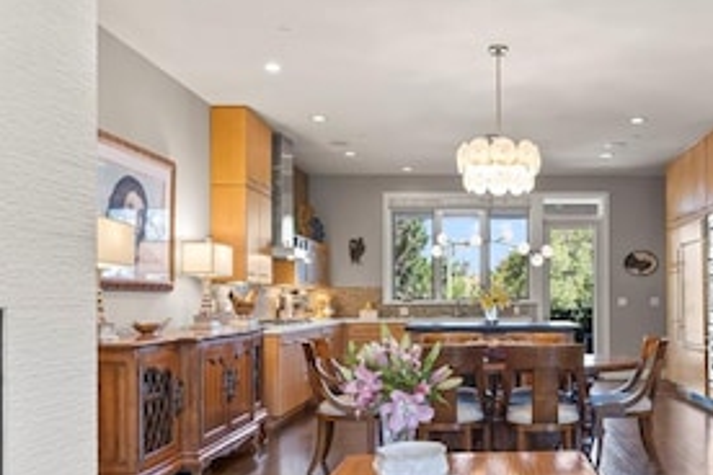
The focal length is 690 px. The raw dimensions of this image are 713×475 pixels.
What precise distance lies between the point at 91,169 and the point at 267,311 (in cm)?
429

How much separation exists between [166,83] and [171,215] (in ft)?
3.45

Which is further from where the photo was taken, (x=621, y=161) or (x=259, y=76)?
(x=621, y=161)

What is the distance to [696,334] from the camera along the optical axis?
24.4 ft

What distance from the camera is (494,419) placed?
169 inches

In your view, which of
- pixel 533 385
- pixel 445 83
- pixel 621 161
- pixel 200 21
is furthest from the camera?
pixel 621 161

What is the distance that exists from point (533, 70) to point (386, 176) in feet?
15.8

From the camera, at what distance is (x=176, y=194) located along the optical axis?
6074mm

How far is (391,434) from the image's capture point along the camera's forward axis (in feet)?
7.46

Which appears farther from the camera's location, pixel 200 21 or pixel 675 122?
pixel 675 122

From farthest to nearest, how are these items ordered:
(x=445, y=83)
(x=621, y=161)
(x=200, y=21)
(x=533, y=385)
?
(x=621, y=161) > (x=445, y=83) > (x=200, y=21) > (x=533, y=385)

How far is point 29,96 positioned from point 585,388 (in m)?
3.34

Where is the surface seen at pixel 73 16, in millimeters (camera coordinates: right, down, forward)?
(-1211, -983, 3580)

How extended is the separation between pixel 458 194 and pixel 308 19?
5.55 meters

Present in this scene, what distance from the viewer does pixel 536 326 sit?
237 inches

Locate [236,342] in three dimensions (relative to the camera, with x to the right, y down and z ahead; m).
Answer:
(-0.83, 0.80, 5.42)

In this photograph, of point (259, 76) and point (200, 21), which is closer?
point (200, 21)

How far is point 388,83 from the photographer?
5.96m

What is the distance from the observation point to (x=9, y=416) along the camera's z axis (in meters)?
3.10

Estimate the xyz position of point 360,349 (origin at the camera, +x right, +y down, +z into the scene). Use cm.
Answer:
(3, 38, 235)

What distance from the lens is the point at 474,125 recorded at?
7.18 meters

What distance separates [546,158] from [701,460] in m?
5.03

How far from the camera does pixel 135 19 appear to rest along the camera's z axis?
494 centimetres
